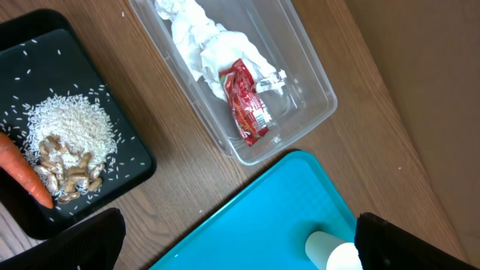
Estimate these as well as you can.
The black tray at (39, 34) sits 35 centimetres from the camera.
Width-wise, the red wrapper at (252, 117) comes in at 5 centimetres.
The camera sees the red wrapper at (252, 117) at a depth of 40 centimetres.
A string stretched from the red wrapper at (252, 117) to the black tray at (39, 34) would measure 33 centimetres.
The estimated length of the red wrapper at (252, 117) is 12 centimetres.
